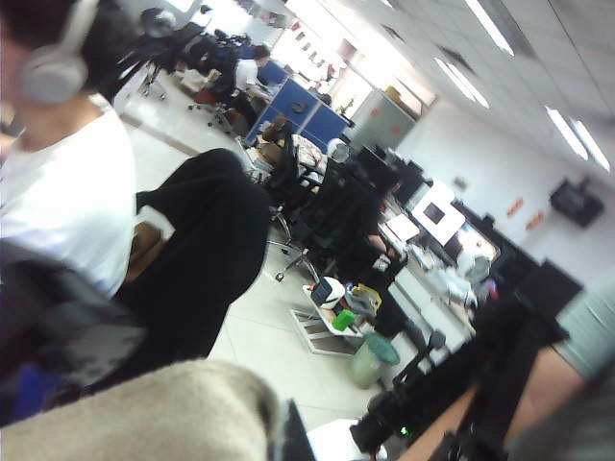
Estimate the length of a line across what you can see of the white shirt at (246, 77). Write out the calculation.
Physical span ≈ 39.7 cm
Endpoints: (246, 60), (246, 89)
Apparent span = 89 - 60 = 29 px
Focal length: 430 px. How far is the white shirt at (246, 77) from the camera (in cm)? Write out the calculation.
Depth = focal length × physical span / apparent span = 430 × 39.7 / 29 = 588.7 cm
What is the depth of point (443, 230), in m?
3.872
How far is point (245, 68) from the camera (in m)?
6.078
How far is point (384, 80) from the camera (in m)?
6.926
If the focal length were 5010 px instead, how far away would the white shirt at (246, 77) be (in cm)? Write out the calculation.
Depth = focal length × physical span / apparent span = 5010 × 39.7 / 29 = 6858.5 cm
